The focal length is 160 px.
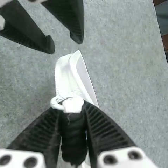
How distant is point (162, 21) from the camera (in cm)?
103.2

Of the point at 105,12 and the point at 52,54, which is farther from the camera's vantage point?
the point at 105,12

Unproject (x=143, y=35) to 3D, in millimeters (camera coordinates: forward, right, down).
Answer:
(459, 171, -141)

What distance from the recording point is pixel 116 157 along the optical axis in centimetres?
7.6

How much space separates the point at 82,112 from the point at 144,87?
1.218 feet

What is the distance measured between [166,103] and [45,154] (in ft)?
1.592

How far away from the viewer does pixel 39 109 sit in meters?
0.308

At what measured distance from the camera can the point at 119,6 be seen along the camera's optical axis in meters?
0.427

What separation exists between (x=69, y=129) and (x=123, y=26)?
0.390m

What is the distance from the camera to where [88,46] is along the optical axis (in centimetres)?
37.1

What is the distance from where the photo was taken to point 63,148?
0.109 meters

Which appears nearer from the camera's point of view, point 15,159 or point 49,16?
point 15,159

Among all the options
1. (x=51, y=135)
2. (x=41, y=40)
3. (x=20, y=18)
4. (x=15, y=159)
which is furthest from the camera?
(x=41, y=40)

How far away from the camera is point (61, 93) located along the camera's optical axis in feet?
0.424

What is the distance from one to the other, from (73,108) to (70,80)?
3.1 cm

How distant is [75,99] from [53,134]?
3.3 cm

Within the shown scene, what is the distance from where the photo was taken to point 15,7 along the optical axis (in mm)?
110

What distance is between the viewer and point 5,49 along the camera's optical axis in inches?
11.42

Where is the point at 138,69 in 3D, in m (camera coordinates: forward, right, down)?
(0.440, 0.152, -0.041)

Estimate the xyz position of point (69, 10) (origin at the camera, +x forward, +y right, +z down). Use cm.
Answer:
(10.1, -0.9, -4.7)

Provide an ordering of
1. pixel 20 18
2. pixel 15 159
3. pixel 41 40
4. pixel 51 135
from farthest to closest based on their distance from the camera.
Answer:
pixel 41 40 → pixel 20 18 → pixel 51 135 → pixel 15 159

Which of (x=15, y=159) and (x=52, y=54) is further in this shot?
(x=52, y=54)

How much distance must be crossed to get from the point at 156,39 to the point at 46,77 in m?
0.361
